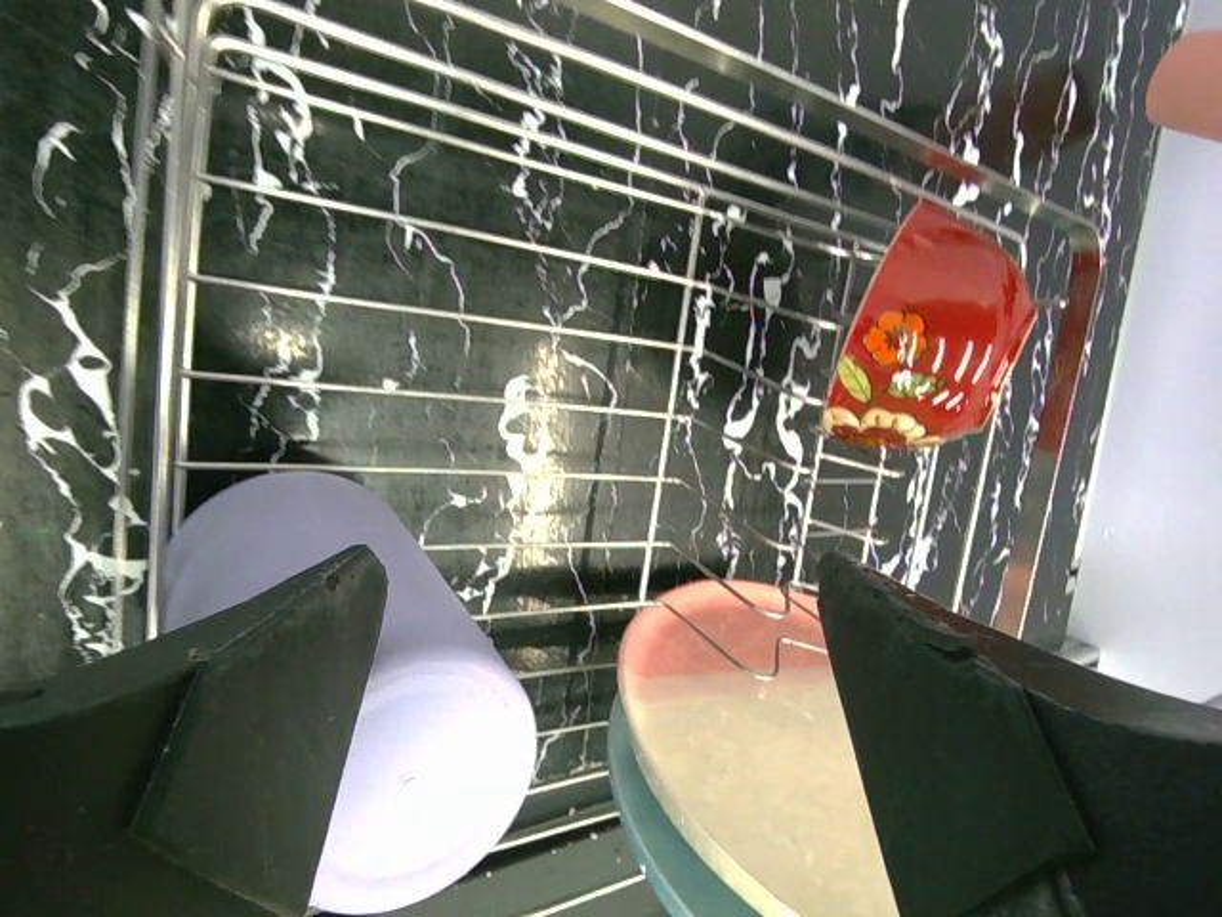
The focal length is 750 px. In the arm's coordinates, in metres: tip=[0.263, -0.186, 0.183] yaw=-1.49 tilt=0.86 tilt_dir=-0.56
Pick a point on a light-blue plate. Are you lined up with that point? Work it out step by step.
Light-blue plate: at (690, 889)
Going straight down, the gripper lands at: (353, 434)
Offset right in the image ≈ 0.067 m
Offset up in the image ≈ -0.145 m
Image right, in the arm's axes = (cos(yaw), sin(yaw)) = (cos(-1.49), sin(-1.49)) = (0.081, -0.997)
Image up, in the arm's axes = (-sin(yaw), cos(yaw)) = (0.997, 0.081)
Move = offset right * image right + offset up * image up = 0.067 * (0.081, -0.997) + (-0.145) * (0.997, 0.081) = (-0.139, -0.079) m
Target = tip + move = (0.263, -0.186) + (-0.139, -0.079) = (0.124, -0.265) m
Distance to move = sqrt((-0.139)^2 + (-0.079)^2) = 0.160 m
Lined up (within 0.02 m)? 0.160 >= 0.02, so no
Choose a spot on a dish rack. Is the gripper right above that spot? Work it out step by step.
Dish rack: at (524, 266)
Going straight down, the gripper lands at: (353, 434)
Offset right in the image ≈ 0.075 m
Offset up in the image ≈ 0.065 m
Image right, in the arm's axes = (cos(yaw), sin(yaw)) = (cos(-1.49), sin(-1.49)) = (0.081, -0.997)
Image up, in the arm's axes = (-sin(yaw), cos(yaw)) = (0.997, 0.081)
Move = offset right * image right + offset up * image up = 0.075 * (0.081, -0.997) + 0.065 * (0.997, 0.081) = (0.071, -0.070) m
Target = tip + move = (0.263, -0.186) + (0.071, -0.070) = (0.334, -0.256) m
Distance to move = sqrt(0.071^2 + (-0.070)^2) = 0.100 m
Lined up (within 0.02 m)? 0.100 >= 0.02, so no
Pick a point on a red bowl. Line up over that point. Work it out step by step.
Red bowl: at (944, 319)
Going straight down, the gripper lands at: (353, 434)
Offset right in the image ≈ 0.207 m
Offset up in the image ≈ 0.046 m
Image right, in the arm's axes = (cos(yaw), sin(yaw)) = (cos(-1.49), sin(-1.49)) = (0.081, -0.997)
Image up, in the arm's axes = (-sin(yaw), cos(yaw)) = (0.997, 0.081)
Move = offset right * image right + offset up * image up = 0.207 * (0.081, -0.997) + 0.046 * (0.997, 0.081) = (0.063, -0.203) m
Target = tip + move = (0.263, -0.186) + (0.063, -0.203) = (0.326, -0.389) m
Distance to move = sqrt(0.063^2 + (-0.203)^2) = 0.213 m
Lined up before the move (within 0.02 m)? 0.213 >= 0.02, so no
